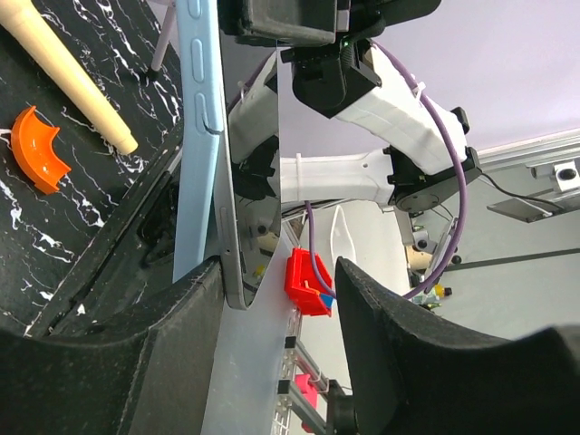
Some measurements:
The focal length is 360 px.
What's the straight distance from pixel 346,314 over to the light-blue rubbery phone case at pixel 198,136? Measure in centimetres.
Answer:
7.5
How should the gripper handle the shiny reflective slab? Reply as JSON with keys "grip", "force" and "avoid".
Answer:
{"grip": "by the long side edges", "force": "light but secure", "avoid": "pressing or scraping the glossy face"}
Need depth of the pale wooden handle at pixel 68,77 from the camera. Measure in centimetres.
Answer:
38.9
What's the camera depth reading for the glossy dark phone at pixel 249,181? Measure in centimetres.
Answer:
14.8
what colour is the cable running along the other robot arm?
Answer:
Purple
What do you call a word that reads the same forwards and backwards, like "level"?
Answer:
It's called a palindrome.
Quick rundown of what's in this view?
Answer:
A wrist camera looks past two dark gripper fingers at a slim, glossy, reflective slab next to a rubbery case. A marbled work surface with a few items is on the left, and another robot arm with a cable running along it is on the right. Some containers and clutter are visible in the background.
